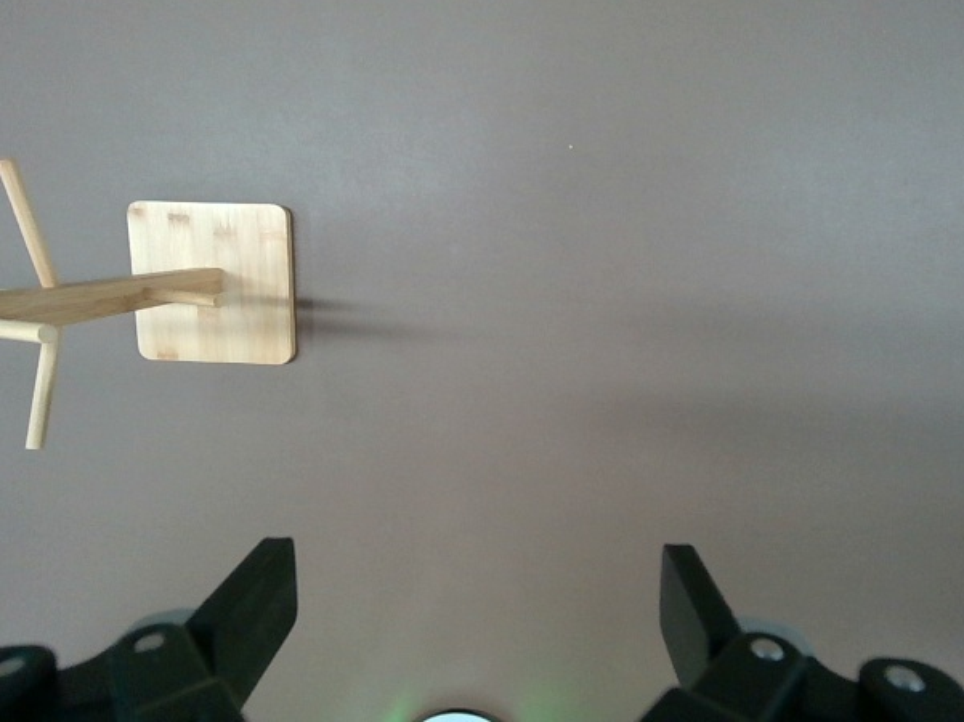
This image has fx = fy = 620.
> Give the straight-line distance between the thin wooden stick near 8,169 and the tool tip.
41.6 cm.
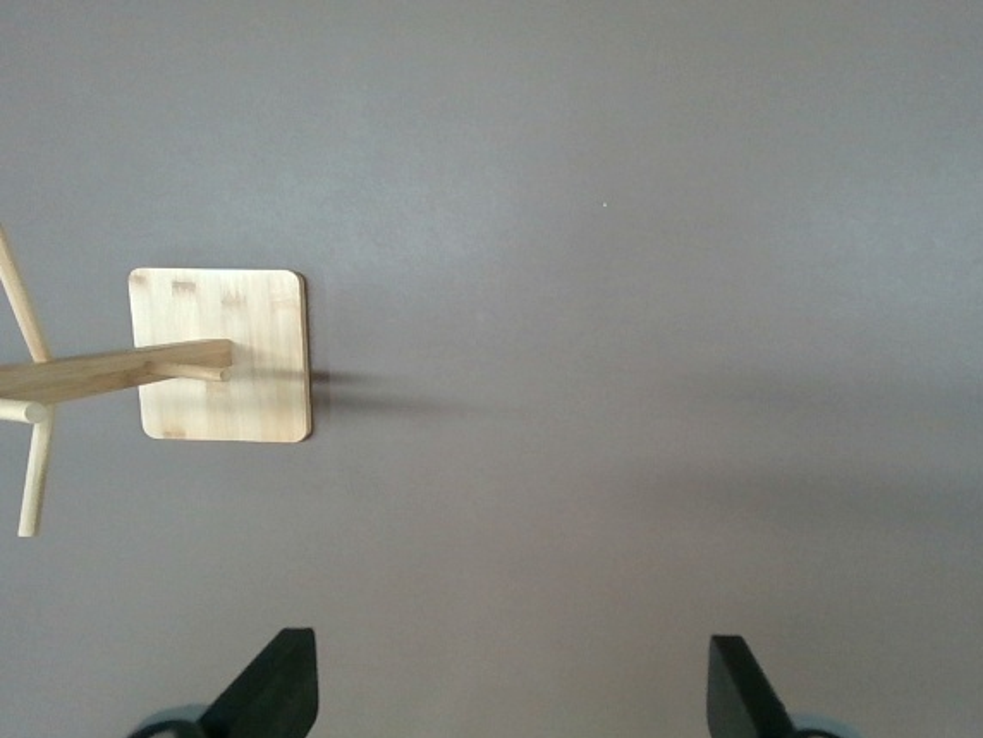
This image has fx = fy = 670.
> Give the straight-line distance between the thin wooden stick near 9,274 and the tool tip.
41.4 cm.
